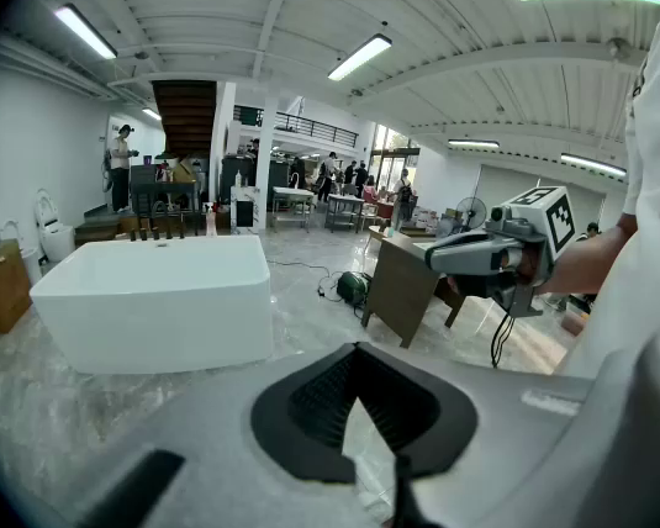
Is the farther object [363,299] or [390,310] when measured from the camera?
[363,299]

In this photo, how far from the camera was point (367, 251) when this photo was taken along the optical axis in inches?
126.91

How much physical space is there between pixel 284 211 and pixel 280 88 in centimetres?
243.3

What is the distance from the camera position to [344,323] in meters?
1.503

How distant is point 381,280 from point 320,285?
0.893 m

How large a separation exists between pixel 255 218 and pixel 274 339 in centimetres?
229.3

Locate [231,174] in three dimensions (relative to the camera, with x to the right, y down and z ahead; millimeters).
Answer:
(-1832, -1606, 3025)

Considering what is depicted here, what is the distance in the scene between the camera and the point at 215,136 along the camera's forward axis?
8.690 feet

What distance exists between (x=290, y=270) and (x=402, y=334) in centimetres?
147.6

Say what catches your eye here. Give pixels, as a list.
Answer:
- tub [153, 301]

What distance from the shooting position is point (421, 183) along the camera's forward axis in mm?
5822

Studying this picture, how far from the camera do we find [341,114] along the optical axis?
5.731 m

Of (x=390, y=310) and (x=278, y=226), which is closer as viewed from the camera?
(x=390, y=310)

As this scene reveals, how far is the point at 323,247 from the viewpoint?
3095 millimetres

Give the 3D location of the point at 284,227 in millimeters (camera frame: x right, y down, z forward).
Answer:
(-955, -751, 3802)

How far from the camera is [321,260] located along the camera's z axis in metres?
2.578

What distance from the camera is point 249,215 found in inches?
114.34

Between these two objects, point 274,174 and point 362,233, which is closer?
point 274,174
